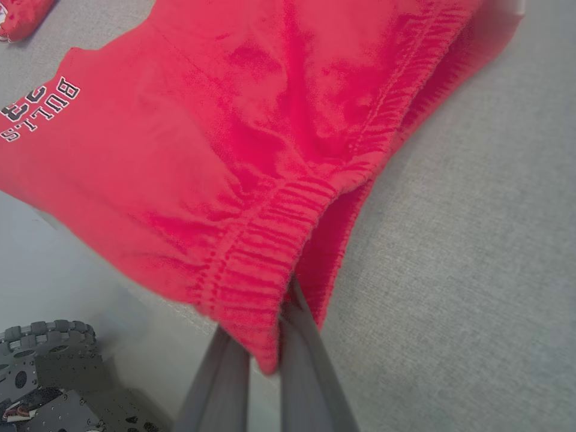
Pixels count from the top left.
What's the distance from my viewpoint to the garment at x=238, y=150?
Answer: 5.6 in
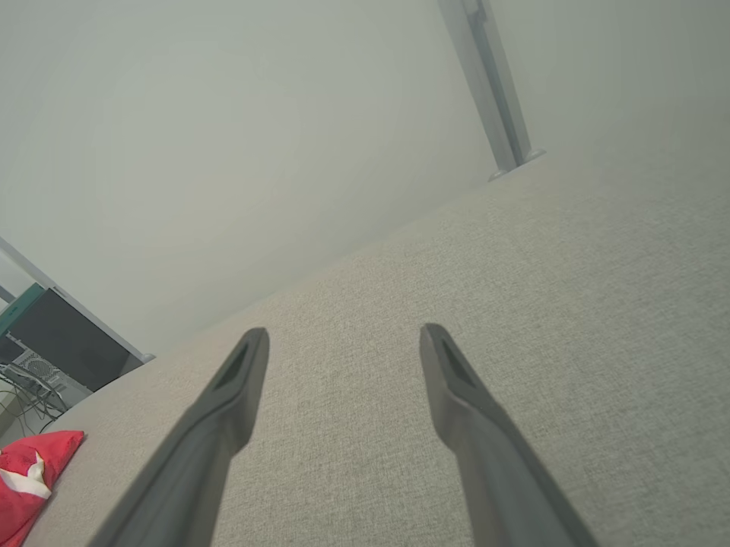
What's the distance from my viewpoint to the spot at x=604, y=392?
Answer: 7.8 in
